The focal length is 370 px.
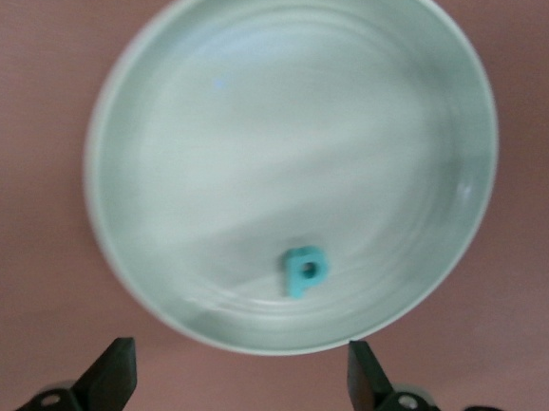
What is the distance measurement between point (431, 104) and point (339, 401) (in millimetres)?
216

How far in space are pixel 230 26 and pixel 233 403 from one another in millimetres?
239

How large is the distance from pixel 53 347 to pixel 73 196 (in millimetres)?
103

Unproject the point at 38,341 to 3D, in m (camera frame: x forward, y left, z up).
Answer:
(0.215, 0.142, -0.082)

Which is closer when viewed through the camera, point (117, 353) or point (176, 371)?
point (117, 353)

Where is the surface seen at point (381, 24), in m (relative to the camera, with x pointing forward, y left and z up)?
(0.164, -0.047, 0.080)

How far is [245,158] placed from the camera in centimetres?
18.7

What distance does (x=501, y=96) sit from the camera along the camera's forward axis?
0.196 metres

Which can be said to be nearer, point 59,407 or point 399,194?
point 59,407

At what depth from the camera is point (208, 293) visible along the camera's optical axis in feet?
0.693

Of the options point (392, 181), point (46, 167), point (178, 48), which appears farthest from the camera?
point (392, 181)

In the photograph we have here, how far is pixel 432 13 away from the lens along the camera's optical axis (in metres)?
0.156

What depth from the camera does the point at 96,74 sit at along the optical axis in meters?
0.165

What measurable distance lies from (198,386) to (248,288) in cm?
8.8

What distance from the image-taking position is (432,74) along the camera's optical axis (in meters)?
0.177

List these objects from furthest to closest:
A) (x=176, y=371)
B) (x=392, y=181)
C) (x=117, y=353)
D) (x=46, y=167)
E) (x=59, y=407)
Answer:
(x=176, y=371)
(x=392, y=181)
(x=46, y=167)
(x=117, y=353)
(x=59, y=407)

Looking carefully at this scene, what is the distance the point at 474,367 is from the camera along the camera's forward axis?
27.5 centimetres

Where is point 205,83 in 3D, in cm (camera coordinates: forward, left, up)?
(17.0, 3.2, 5.6)

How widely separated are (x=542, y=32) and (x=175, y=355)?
0.273 metres

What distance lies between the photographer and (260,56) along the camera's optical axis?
0.555 feet

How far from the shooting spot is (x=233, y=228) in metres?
0.200

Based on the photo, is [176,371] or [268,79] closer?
[268,79]

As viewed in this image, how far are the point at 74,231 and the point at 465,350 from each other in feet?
0.899
